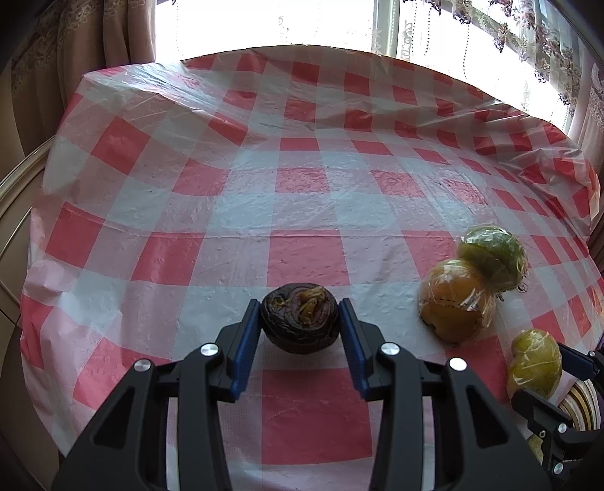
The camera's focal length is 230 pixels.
Moving the center of a region of interest from the green fruit near (487, 246) over to the dark wrinkled fruit near (298, 314), is the horizontal move to the left or right? left
To nest the dark wrinkled fruit near (298, 314) onto the green fruit near (487, 246), which horizontal direction must the dark wrinkled fruit near (298, 314) move as the camera sees it: right or left? right
